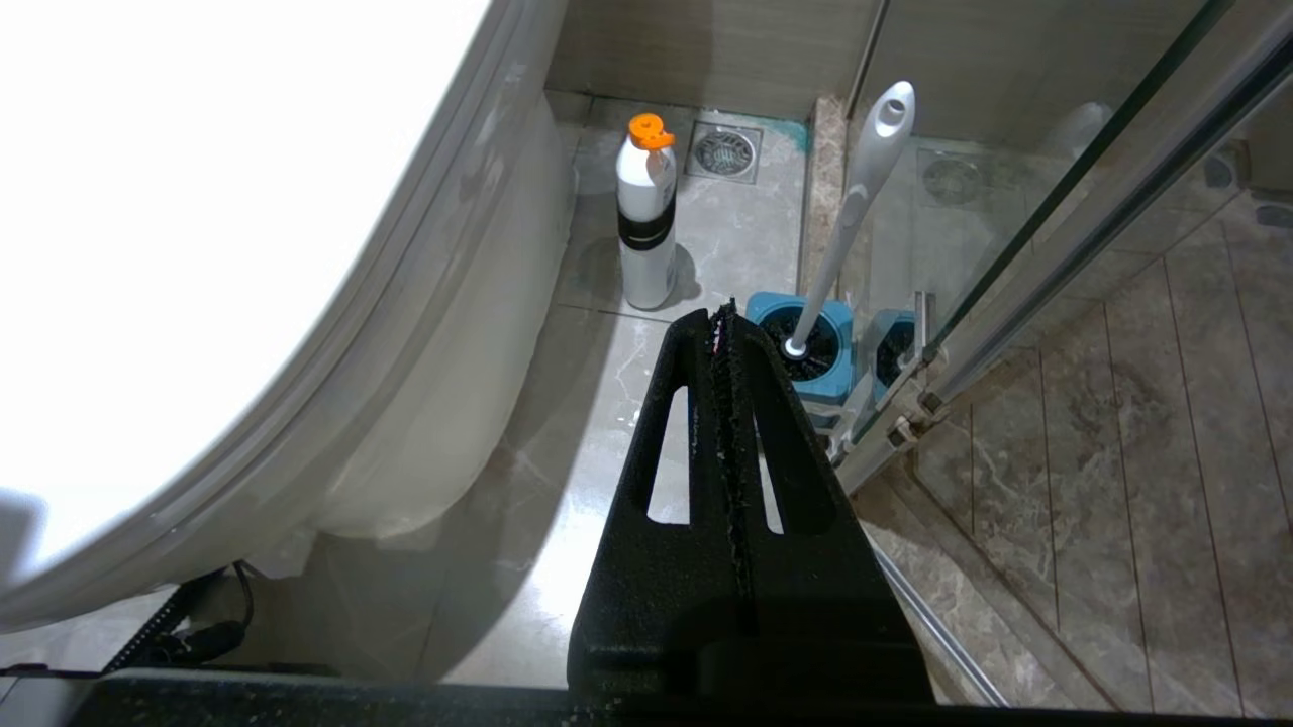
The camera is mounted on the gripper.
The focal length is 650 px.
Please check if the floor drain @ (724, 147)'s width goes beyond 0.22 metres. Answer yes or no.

No.

